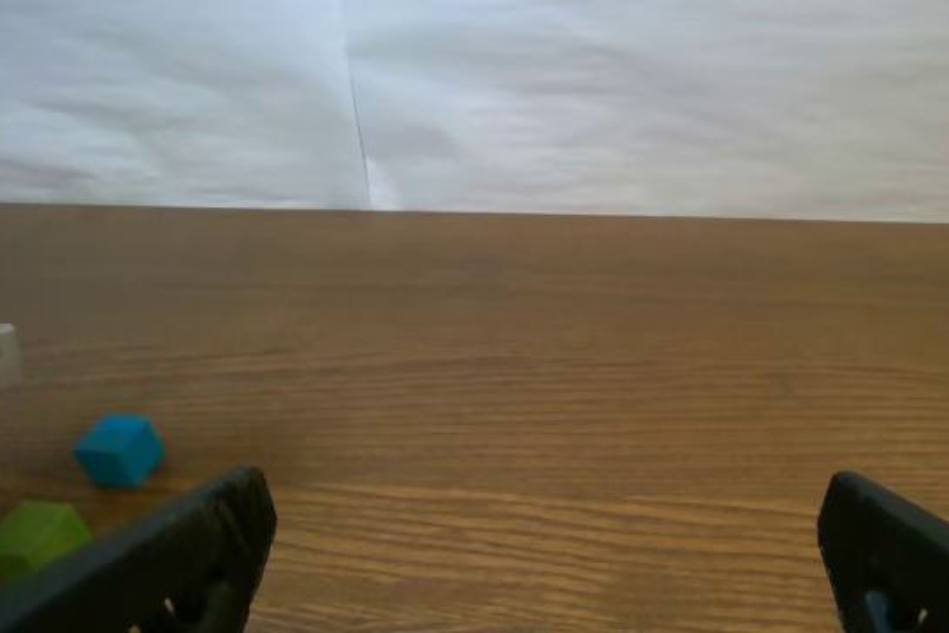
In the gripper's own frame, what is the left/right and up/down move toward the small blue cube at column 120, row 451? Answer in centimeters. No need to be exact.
The in-plane displacement from the gripper axis to the small blue cube at column 120, row 451 amounts to 23 centimetres to the left and 13 centimetres down.

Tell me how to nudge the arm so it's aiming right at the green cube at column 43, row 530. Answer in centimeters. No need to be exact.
Getting the TCP in line with the green cube at column 43, row 530 takes 23 centimetres to the left and 13 centimetres down.

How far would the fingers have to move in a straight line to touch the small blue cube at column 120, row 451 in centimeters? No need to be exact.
The small blue cube at column 120, row 451 sits 31 centimetres from the gripper's fingertips.

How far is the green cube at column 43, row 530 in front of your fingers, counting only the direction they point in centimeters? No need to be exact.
Along the gripper's pointing direction, the green cube at column 43, row 530 lies ahead of the fingertips by 11 centimetres.

